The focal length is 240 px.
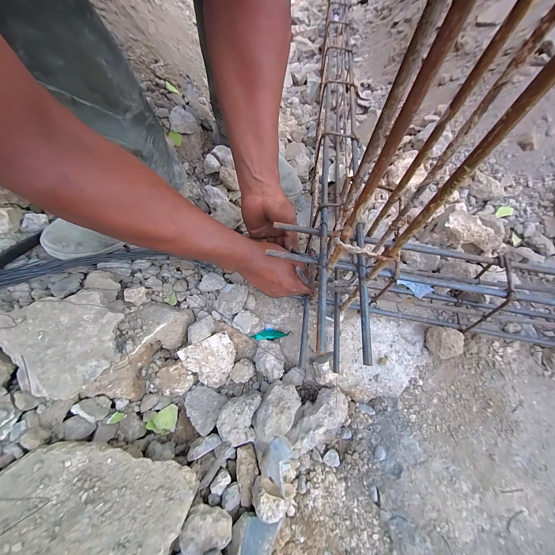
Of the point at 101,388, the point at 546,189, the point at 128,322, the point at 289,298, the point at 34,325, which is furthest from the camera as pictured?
the point at 546,189

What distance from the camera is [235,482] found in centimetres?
30.2

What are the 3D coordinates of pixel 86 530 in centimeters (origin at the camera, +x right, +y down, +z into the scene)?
(-18.1, 23.9, 22.3)

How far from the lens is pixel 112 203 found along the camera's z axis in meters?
0.225

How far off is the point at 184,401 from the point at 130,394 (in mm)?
77

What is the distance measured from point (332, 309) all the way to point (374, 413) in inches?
7.01

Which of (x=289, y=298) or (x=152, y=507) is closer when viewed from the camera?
(x=152, y=507)

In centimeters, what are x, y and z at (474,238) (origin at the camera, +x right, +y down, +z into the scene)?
(35.0, -6.9, 41.9)

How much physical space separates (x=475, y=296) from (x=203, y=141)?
664mm

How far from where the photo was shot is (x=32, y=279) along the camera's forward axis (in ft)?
1.114

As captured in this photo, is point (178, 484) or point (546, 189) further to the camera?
point (546, 189)

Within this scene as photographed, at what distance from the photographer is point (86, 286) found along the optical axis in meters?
0.354

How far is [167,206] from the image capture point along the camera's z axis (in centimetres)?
26.2

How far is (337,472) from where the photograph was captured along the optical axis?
34.8 centimetres

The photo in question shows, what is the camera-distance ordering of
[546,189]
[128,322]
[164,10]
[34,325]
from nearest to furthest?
[34,325]
[128,322]
[546,189]
[164,10]

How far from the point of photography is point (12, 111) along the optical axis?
6.50 inches

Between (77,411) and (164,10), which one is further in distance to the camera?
(164,10)

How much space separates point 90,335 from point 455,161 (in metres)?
0.773

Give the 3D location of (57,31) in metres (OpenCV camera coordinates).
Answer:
(-0.235, -0.262, 0.252)

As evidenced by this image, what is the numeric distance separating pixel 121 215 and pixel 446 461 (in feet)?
1.717

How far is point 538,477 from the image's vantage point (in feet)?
1.098

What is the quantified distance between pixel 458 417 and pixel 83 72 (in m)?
0.697

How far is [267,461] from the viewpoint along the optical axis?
31.0 cm
